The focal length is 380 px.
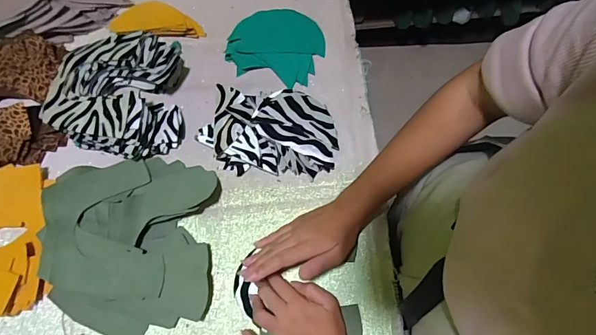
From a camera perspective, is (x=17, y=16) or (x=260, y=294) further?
(x=17, y=16)

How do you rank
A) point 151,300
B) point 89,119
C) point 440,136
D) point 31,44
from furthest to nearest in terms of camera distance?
point 31,44, point 89,119, point 151,300, point 440,136

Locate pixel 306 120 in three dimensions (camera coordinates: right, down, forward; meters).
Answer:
(0.011, -0.063, 0.519)

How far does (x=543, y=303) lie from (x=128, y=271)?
0.419 meters

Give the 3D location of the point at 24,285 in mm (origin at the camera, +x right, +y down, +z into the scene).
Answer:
(-332, 143, 466)

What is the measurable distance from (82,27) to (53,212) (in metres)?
0.294

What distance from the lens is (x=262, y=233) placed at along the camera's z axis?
0.500 m

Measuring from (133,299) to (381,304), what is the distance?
296 mm

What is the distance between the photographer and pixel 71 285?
1.456ft

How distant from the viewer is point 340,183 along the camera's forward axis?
1.707 feet

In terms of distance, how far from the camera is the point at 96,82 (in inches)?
21.19

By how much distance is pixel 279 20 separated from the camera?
1.923 feet

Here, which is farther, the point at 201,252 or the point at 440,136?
the point at 201,252

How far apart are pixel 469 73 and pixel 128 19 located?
1.600ft

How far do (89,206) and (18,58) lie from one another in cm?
25.8

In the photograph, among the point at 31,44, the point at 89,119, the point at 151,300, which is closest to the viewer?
the point at 151,300

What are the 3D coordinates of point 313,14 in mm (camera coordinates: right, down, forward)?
(25, -238, 600)

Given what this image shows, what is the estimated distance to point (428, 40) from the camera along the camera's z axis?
135.7cm

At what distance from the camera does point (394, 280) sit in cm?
47.5

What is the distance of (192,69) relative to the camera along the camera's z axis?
578 mm

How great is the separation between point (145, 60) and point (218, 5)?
0.565 feet

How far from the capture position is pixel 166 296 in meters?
0.454
